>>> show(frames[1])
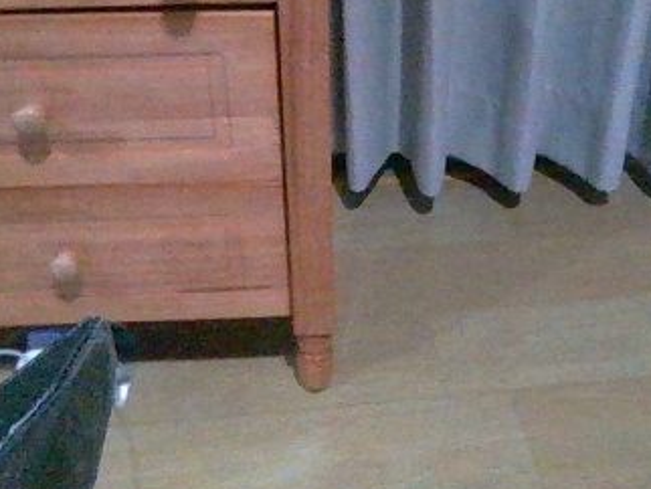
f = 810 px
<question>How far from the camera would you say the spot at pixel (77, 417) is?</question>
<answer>9.4 centimetres</answer>
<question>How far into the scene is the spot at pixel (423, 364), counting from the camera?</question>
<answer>91.1 centimetres</answer>
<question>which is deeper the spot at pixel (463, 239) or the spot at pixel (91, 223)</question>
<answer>The spot at pixel (463, 239)</answer>
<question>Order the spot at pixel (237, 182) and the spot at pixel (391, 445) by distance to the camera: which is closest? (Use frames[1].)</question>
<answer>The spot at pixel (237, 182)</answer>
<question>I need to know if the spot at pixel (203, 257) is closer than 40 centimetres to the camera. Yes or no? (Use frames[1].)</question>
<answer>No</answer>
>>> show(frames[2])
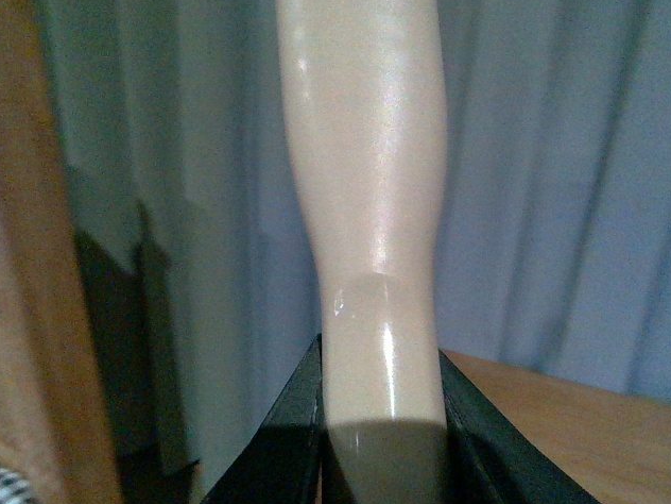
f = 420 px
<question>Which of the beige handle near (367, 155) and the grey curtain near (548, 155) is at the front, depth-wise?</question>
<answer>The beige handle</answer>
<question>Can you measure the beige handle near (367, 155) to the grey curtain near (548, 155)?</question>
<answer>56.9 centimetres</answer>
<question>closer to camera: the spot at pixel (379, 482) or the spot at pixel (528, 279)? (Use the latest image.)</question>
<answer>The spot at pixel (379, 482)</answer>
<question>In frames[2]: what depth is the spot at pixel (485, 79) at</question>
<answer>56.1 centimetres</answer>
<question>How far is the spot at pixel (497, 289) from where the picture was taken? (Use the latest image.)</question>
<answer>64.2 centimetres</answer>
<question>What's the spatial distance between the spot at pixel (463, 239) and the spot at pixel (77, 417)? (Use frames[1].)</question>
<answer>101.2 centimetres</answer>
